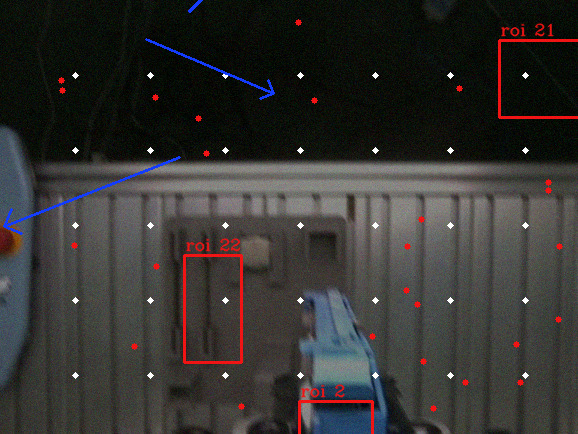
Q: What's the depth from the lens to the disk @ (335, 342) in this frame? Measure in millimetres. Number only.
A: 152
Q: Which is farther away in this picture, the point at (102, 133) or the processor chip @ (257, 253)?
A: point at (102, 133)
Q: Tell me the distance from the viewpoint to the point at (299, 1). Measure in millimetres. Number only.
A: 1313
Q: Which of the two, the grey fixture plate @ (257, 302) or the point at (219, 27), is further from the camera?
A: point at (219, 27)
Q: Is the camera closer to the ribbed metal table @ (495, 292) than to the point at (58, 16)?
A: Yes
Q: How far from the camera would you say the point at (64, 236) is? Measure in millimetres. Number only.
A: 507
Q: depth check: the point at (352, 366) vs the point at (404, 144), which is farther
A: point at (404, 144)
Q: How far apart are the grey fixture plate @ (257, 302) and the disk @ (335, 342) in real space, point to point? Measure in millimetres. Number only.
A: 342
